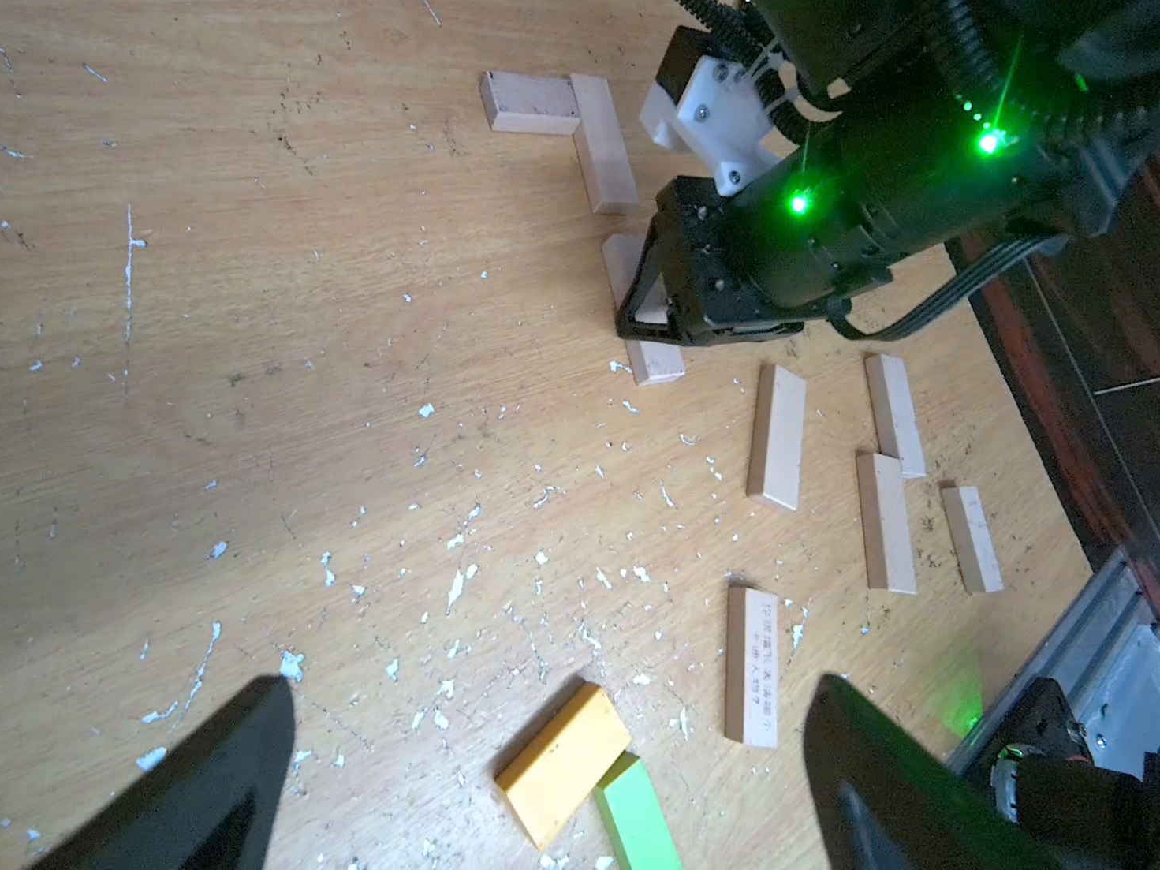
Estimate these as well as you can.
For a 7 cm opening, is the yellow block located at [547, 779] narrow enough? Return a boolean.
True
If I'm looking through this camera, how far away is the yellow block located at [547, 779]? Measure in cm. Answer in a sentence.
The estimated depth of the yellow block located at [547, 779] from the camera is 23.2 cm.
